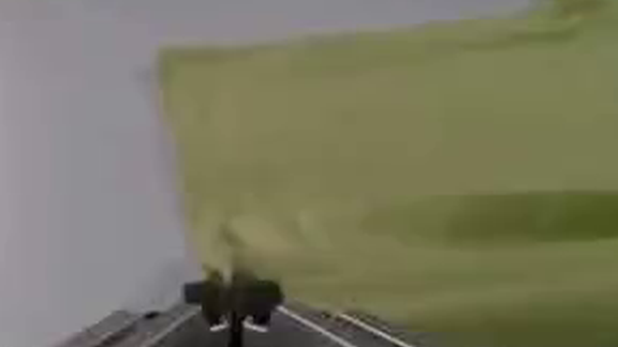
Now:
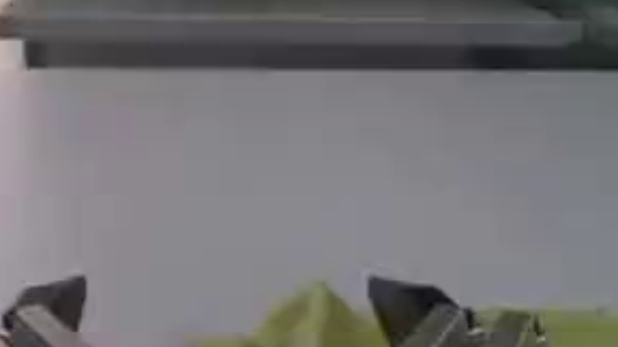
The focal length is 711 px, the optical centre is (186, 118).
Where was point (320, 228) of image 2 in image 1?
[252, 89]
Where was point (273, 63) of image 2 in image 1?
out of view
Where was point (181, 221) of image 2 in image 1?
[133, 101]
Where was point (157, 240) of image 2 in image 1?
[115, 121]
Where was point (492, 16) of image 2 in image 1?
out of view
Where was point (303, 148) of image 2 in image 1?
[233, 20]
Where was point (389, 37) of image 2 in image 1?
out of view
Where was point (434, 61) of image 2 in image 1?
out of view
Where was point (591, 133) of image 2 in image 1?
out of view
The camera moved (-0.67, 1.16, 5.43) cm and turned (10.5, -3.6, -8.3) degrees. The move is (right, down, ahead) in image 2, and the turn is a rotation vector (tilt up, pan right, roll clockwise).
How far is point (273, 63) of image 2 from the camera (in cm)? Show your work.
Same point in image 1: out of view, so can't triangulate
Depth ≈ 143.0 cm
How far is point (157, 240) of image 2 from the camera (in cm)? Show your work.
Same point in image 1: (115, 121)
Lens distortion: small
Corrected for the turn = (115, 121) rotated by (-10.5, 3.6, 8.3) degrees = (150, 245)
Disparity in x = 150 − 157 = -7 px, too small to triangulate
Depth ≈ 34.7 cm
